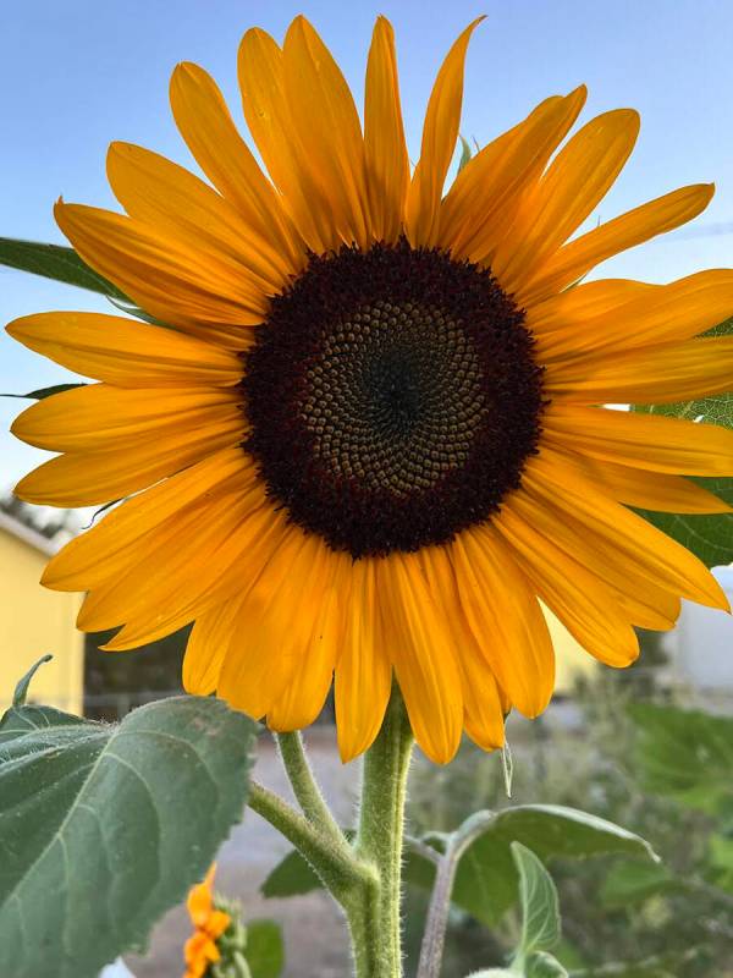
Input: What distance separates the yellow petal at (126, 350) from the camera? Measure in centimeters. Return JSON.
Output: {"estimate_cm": 45.5}
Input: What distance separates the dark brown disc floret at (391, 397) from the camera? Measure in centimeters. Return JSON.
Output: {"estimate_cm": 51.1}
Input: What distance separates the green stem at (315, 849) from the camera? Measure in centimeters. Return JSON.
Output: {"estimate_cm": 46.0}
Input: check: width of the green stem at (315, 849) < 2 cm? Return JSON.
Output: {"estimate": true}
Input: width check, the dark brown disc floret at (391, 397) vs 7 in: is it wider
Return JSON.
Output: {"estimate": false}
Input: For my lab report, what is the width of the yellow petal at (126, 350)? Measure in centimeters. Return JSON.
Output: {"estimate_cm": 1.8}
